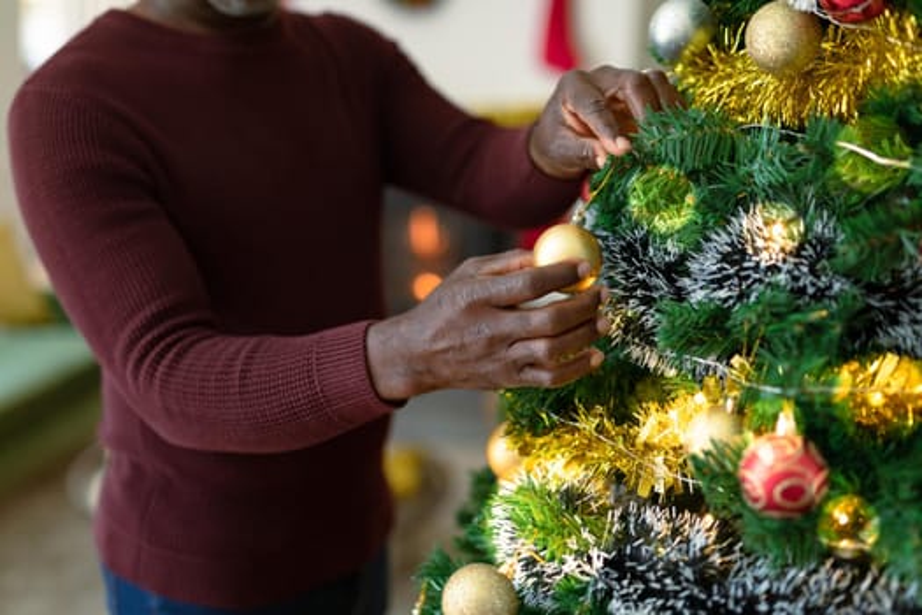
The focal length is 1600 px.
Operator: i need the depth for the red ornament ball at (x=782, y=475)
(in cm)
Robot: 108.3
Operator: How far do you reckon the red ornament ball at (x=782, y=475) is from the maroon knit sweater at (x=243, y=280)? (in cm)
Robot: 62.2
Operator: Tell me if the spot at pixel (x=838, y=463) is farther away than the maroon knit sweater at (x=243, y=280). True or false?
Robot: false
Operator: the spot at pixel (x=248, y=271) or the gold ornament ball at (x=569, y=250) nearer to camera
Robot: gold ornament ball at (x=569, y=250)
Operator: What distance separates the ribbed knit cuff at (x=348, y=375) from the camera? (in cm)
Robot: 124.7
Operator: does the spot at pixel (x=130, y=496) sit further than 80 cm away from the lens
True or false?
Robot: true
